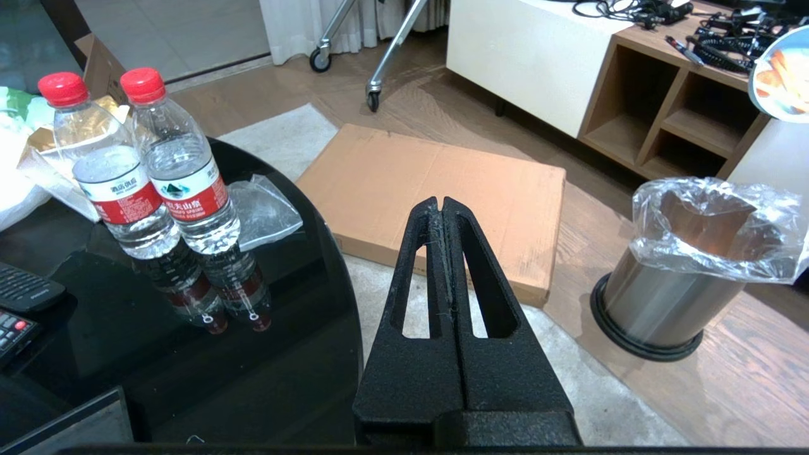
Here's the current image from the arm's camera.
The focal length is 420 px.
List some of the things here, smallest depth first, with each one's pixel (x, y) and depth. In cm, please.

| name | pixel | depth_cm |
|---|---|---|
| water bottle | [181, 166] | 39.5 |
| water bottle | [107, 167] | 40.0 |
| black remote control | [23, 292] | 43.4 |
| water bottle | [237, 277] | 46.7 |
| water bottle | [177, 274] | 47.3 |
| cardboard box | [40, 161] | 47.4 |
| clear plastic packaging | [265, 216] | 51.4 |
| clear plastic packaging | [711, 226] | 79.8 |
| gray rug | [608, 412] | 80.1 |
| metal trash can | [697, 244] | 82.9 |
| cardboard box | [365, 184] | 116.5 |
| wooden TV cabinet | [656, 112] | 127.8 |
| metal stand with wheels | [320, 58] | 187.3 |

